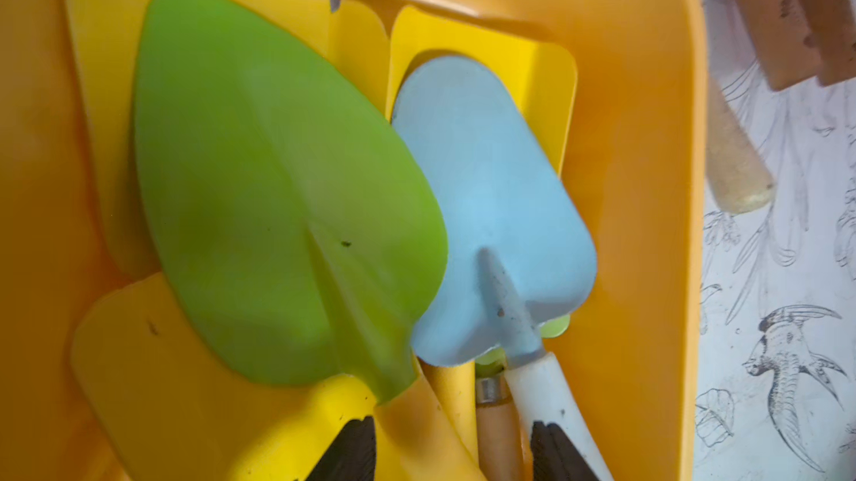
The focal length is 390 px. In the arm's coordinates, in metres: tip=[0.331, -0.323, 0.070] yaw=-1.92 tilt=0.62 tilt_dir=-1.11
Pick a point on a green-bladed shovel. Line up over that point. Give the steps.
Green-bladed shovel: at (281, 195)
Going straight down, the gripper lands at: (436, 419)
Offset right in the picture ≈ -0.037 m
Offset up in the picture ≈ 0.057 m
Picture right, in the arm's axes = (cos(yaw), sin(yaw)) = (cos(-1.92), sin(-1.92)) = (-0.342, -0.940)
Picture up, in the arm's axes = (-sin(yaw), cos(yaw)) = (0.940, -0.342)
Move = offset right × picture right + offset up × picture up = -0.037 × (-0.342, -0.940) + 0.057 × (0.940, -0.342) = (0.066, 0.015) m
Target = tip + move = (0.331, -0.323) + (0.066, 0.015) = (0.397, -0.308) m
Distance to move = √(0.066² + 0.015²) = 0.068 m
Already lined up (within 0.02 m)? 0.068 ≥ 0.02, so no
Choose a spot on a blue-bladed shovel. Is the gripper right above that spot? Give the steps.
Blue-bladed shovel: at (490, 209)
Going straight down, the gripper lands at: (436, 419)
Offset right in the picture ≈ 0.025 m
Offset up in the picture ≈ 0.054 m
Picture right, in the arm's axes = (cos(yaw), sin(yaw)) = (cos(-1.92), sin(-1.92)) = (-0.342, -0.940)
Picture up, in the arm's axes = (-sin(yaw), cos(yaw)) = (0.940, -0.342)
Move = offset right × picture right + offset up × picture up = 0.025 × (-0.342, -0.940) + 0.054 × (0.940, -0.342) = (0.042, -0.042) m
Target = tip + move = (0.331, -0.323) + (0.042, -0.042) = (0.373, -0.365) m
Distance to move = √(0.042² + (-0.042)²) = 0.059 m
Lined up (within 0.02 m)? 0.059 ≥ 0.02, so no
